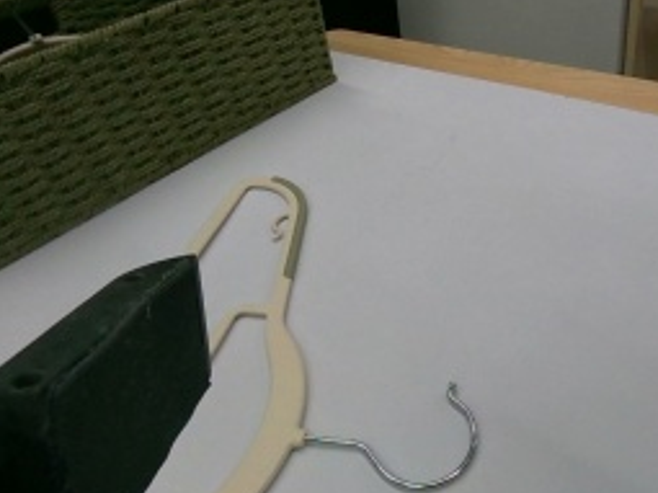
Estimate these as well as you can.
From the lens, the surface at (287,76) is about 53 cm away.
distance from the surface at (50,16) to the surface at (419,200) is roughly 47 cm
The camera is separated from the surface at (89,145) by 44 cm.
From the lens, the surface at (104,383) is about 7 cm away.
